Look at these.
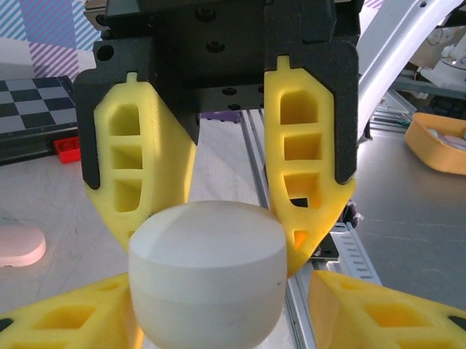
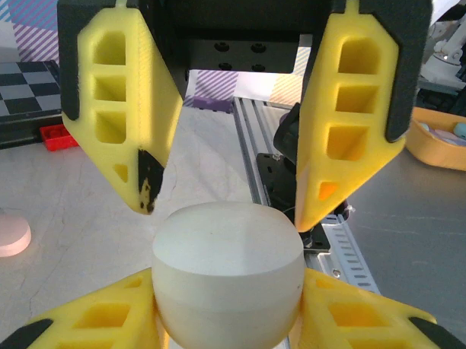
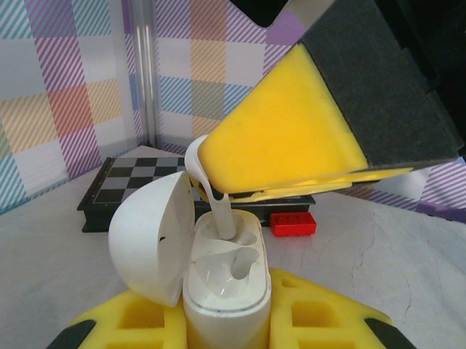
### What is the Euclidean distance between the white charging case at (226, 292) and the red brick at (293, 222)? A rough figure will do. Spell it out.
sixteen inches

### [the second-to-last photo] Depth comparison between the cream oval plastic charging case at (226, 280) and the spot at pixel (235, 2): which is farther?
the spot at pixel (235, 2)

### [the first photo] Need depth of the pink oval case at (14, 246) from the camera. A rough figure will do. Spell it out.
twelve inches

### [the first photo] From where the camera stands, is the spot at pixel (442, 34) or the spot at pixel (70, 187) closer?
the spot at pixel (70, 187)

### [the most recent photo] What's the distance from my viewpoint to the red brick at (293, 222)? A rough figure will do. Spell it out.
eighteen inches

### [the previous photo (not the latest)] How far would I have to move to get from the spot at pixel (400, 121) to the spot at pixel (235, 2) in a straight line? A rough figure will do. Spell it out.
three inches

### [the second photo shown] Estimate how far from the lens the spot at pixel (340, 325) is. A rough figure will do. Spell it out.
three inches

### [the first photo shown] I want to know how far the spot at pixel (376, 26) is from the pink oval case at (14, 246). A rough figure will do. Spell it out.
eighteen inches

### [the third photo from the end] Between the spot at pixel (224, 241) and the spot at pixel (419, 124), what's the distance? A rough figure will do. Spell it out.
twenty-nine inches

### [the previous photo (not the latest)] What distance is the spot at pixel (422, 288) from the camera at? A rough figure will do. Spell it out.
sixteen inches

